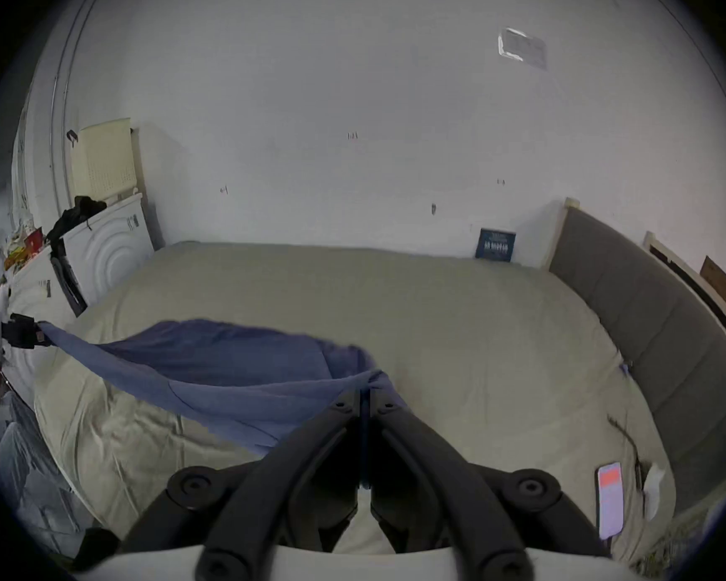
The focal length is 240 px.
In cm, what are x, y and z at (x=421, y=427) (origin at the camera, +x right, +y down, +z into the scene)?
(2.1, 4.9, 7.5)

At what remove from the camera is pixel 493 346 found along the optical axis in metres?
0.50

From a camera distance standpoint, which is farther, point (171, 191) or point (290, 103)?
point (171, 191)

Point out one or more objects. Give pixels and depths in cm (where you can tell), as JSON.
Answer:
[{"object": "grey padded headboard", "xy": [644, 334]}, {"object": "phone", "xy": [608, 498]}, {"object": "shirt", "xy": [227, 373], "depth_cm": 42.2}]

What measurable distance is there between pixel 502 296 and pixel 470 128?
0.64 m

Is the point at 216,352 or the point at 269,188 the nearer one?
the point at 216,352

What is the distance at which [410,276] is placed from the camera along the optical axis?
0.80 metres

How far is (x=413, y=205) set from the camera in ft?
3.01

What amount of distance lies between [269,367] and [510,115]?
45.21 inches

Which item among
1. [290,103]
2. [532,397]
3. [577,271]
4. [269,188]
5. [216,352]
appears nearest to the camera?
[532,397]

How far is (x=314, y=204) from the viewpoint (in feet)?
3.17

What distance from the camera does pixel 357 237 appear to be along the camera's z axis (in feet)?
3.36

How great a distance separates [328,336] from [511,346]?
1.466ft

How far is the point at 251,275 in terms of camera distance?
78.9 cm

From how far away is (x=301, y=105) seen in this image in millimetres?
736

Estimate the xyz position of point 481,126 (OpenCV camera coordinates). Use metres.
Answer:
(0.450, -0.629, 0.691)

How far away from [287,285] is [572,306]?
95.9 cm

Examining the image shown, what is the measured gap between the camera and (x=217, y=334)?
20.33 inches
